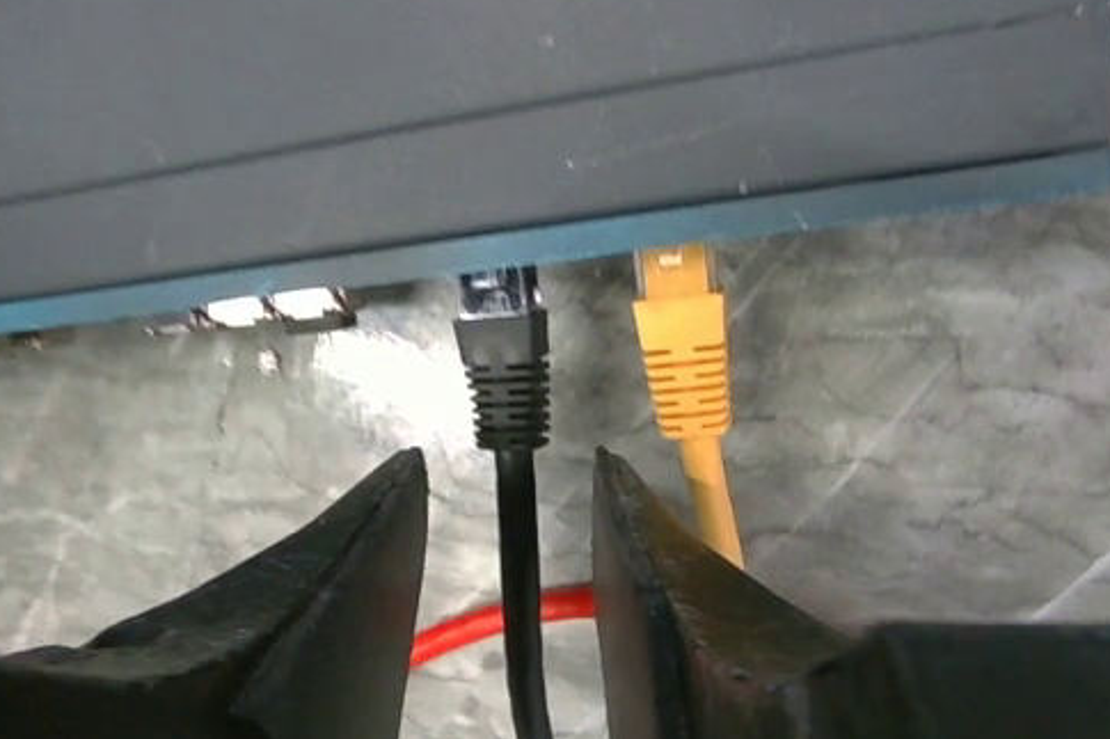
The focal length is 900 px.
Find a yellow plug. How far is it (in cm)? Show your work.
Location: (680, 312)
Edge pixels: (655, 408), (728, 403)
Span in the image = sqrt((728 - 655)**2 + (408 - 403)**2) = 73 px
True span ~ 1.1 cm
Depth = focal length * true span / span in the image = 900 * 1.1 / 73 = 13.6 cm
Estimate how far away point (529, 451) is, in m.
0.143
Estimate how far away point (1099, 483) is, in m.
0.150
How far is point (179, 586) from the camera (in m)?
0.204
